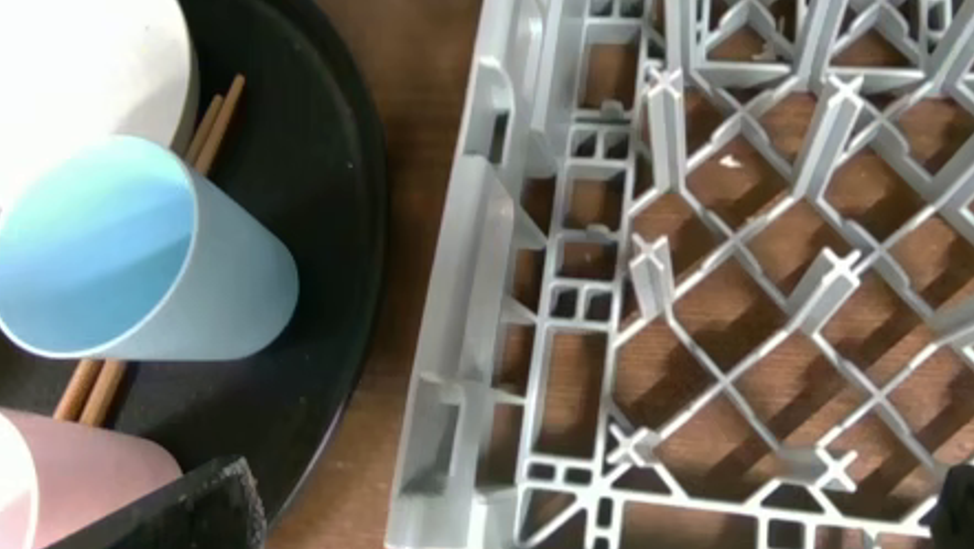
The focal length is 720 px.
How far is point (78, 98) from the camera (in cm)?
35.8
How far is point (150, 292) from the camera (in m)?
0.287
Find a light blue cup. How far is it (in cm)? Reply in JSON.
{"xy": [142, 272], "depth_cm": 28.4}
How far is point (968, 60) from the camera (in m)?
0.272
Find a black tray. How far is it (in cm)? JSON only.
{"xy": [254, 406], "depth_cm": 29.9}
